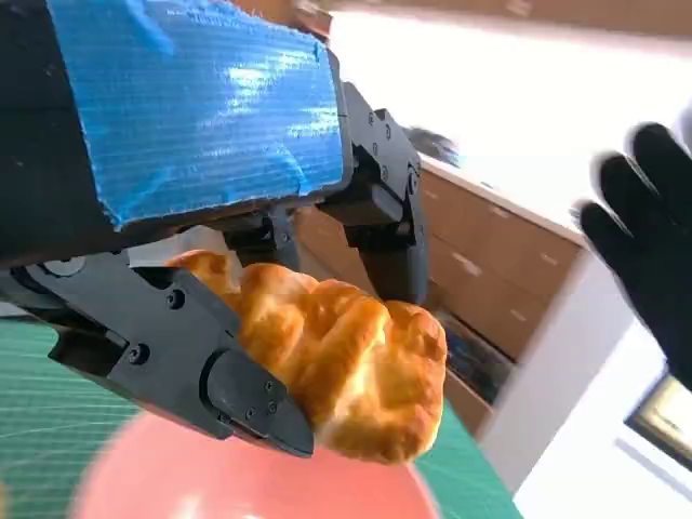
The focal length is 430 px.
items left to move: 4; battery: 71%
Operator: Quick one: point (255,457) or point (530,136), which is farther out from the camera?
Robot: point (530,136)
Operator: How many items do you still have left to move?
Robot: I have 4 items left to move.
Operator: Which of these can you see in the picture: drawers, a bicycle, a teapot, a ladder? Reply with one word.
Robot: Drawers
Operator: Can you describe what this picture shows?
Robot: A black robotic hand with blue tape on it holds a golden-brown piece of bread above a pink, rounded object on a green surface, with wooden drawers in the background.
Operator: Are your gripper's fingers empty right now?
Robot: No, they're holding something.
